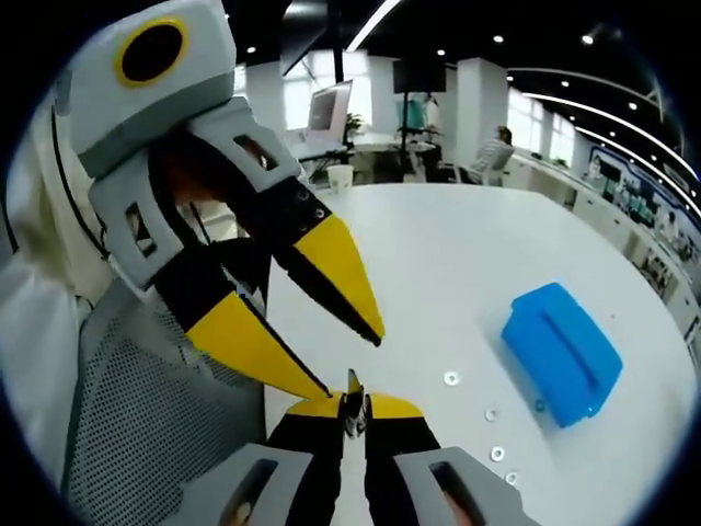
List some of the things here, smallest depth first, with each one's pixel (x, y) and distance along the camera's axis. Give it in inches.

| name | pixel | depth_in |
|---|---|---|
| metal washer | [451, 378] | 8.2 |
| white cup | [340, 176] | 22.5 |
| computer monitor | [329, 107] | 25.7 |
| green potted plant | [354, 123] | 105.3 |

